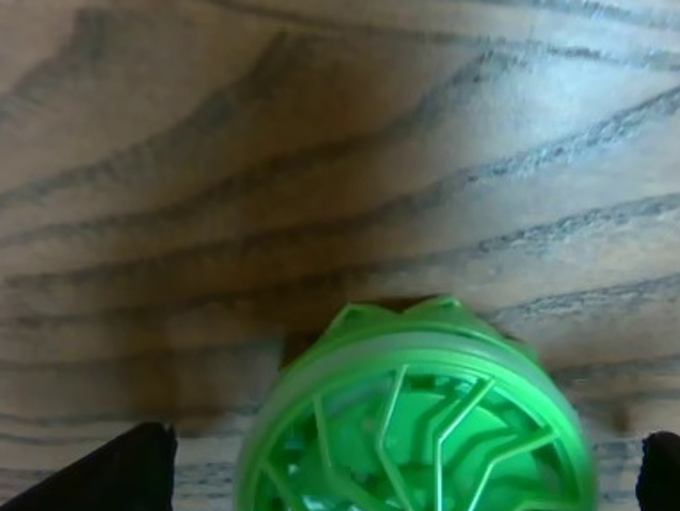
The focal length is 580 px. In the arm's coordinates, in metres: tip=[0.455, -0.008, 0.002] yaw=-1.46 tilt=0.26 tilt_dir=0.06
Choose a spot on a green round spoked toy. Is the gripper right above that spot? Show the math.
Green round spoked toy: pixel (417, 449)
Where the gripper would land: (404, 451)
Gap right in the picture: about 0.002 m
Gap up in the picture: about 0.009 m
Picture right, in the arm's axes = (cos(yaw), sin(yaw)) = (cos(-1.46), sin(-1.46)) = (0.111, -0.994)
Picture up, in the arm's axes = (-sin(yaw), cos(yaw)) = (0.994, 0.111)
Move = gap right * picture right + gap up * picture up = 0.002 * (0.111, -0.994) + 0.009 * (0.994, 0.111) = (0.009, -0.001) m
New position = tip + move = (0.455, -0.008) + (0.009, -0.001) = (0.464, -0.009) m
Length of the move = sqrt(0.009^2 + (-0.001)^2) = 0.009 m
Lined up (within 0.02 m)? 0.009 < 0.02, so yes
